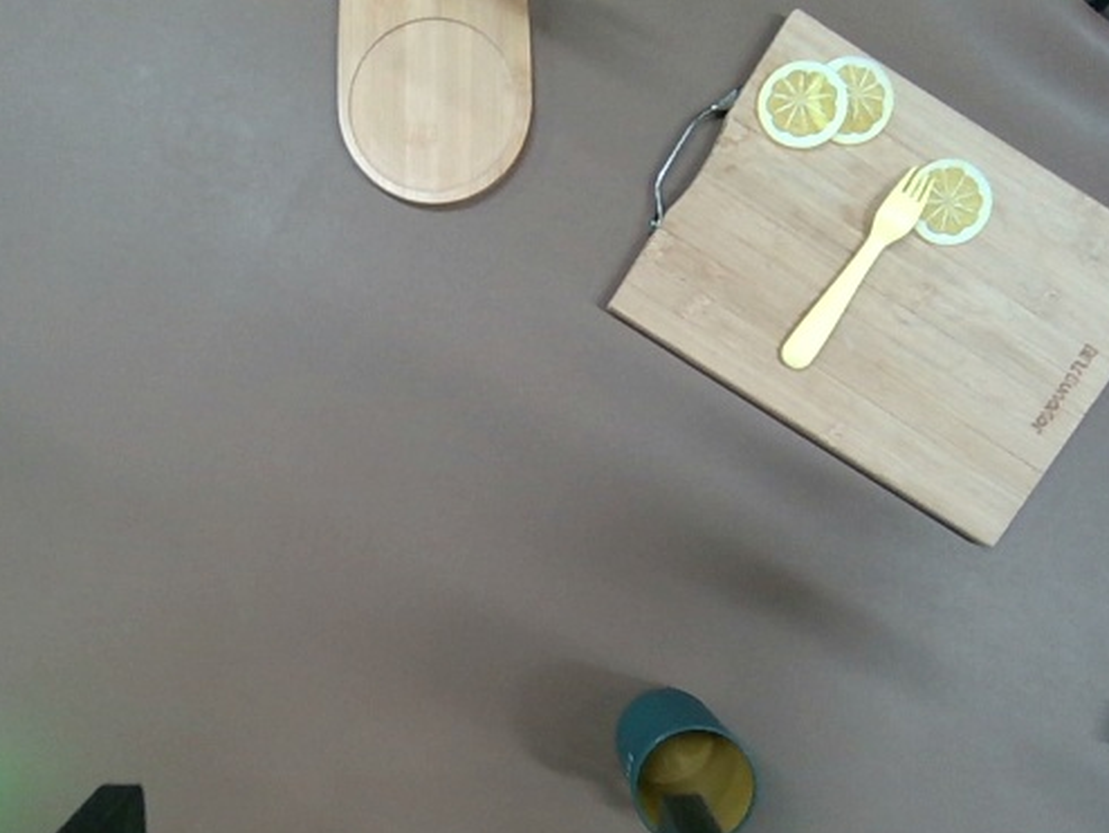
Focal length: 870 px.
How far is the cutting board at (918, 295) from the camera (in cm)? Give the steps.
True span: about 32.3 cm
Opposite edges: (707, 160), (1089, 404)
Span in the image = sqrt((1089 - 707)^2 + (404 - 160)^2) = 453 px
Distance = focal length * true span / span in the image = 870 * 32.3 / 453 = 62.0 cm
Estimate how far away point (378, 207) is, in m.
0.629
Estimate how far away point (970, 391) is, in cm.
61.4
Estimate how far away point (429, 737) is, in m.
0.664
